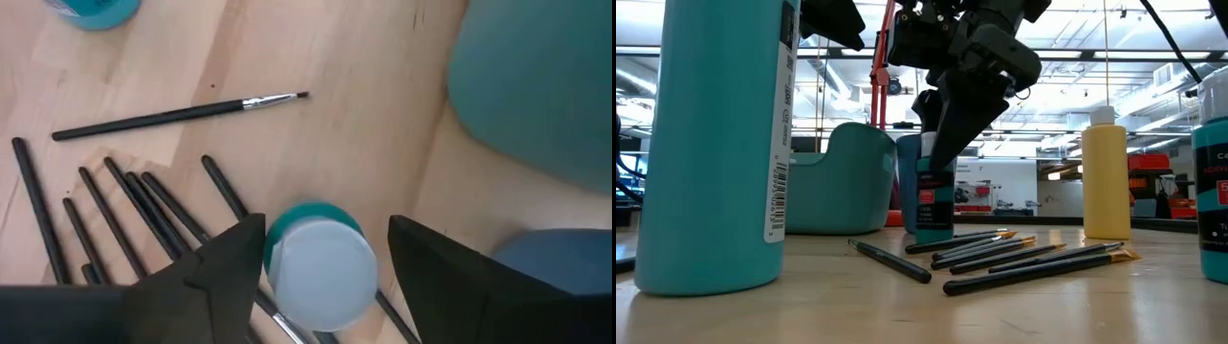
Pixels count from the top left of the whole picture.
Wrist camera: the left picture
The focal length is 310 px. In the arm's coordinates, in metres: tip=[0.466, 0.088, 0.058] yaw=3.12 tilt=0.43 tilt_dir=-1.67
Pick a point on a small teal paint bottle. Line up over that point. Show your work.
Small teal paint bottle: pixel (321, 266)
Spot straight below the gripper: (333, 226)
Error right in the image ≈ -0.008 m
Error up in the image ≈ -0.006 m
Image right, in the arm's axes = (cos(yaw), sin(yaw)) = (cos(3.12), sin(3.12)) = (-1.000, 0.022)
Image up, in the arm's axes = (-sin(yaw), cos(yaw)) = (-0.022, -1.000)
Move = error right × image right + error up × image up = -0.008 × (-1.000, 0.022) + (-0.006) × (-0.022, -1.000) = (0.008, 0.006) m
New position = tip + move = (0.466, 0.088) + (0.008, 0.006) = (0.474, 0.094) m
Distance to move = √(0.008² + 0.006²) = 0.010 m
Lined up before the move (within 0.02 m)? 0.010 < 0.02, so yes
